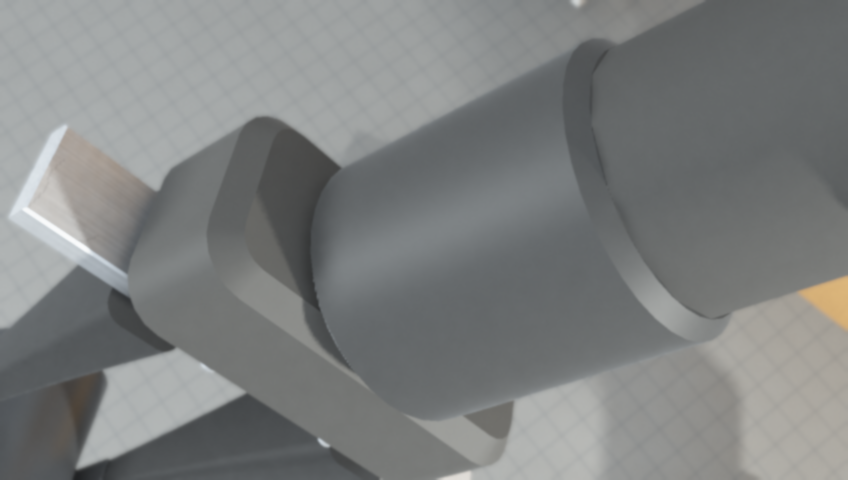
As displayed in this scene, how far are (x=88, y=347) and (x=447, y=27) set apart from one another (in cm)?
56.1

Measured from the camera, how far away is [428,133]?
0.189 metres

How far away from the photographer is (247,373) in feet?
0.685

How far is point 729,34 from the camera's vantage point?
153 millimetres

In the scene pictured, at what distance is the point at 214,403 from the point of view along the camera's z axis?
669 mm

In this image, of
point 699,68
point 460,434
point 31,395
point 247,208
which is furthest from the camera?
point 31,395

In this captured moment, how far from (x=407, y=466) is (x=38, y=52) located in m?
0.610

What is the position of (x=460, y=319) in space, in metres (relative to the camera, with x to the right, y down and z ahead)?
(0.006, 0.013, 0.178)

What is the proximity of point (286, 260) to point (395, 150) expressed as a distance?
0.093ft

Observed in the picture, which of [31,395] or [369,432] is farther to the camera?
[31,395]

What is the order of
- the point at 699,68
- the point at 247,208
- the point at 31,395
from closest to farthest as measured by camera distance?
the point at 699,68 → the point at 247,208 → the point at 31,395

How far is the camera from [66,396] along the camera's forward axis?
30.6 centimetres

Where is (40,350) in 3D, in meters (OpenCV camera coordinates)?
(-0.085, 0.024, 0.234)

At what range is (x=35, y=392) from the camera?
0.300m

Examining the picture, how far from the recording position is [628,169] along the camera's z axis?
0.158 m

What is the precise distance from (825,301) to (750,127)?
567 millimetres

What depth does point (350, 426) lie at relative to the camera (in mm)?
219

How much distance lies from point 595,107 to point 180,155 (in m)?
0.590

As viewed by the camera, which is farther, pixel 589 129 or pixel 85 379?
pixel 85 379

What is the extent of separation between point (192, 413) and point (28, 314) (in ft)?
1.392

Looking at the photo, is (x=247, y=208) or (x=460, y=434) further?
(x=460, y=434)

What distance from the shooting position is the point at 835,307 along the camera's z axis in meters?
0.668

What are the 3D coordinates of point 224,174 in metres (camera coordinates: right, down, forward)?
(-0.037, -0.012, 0.196)
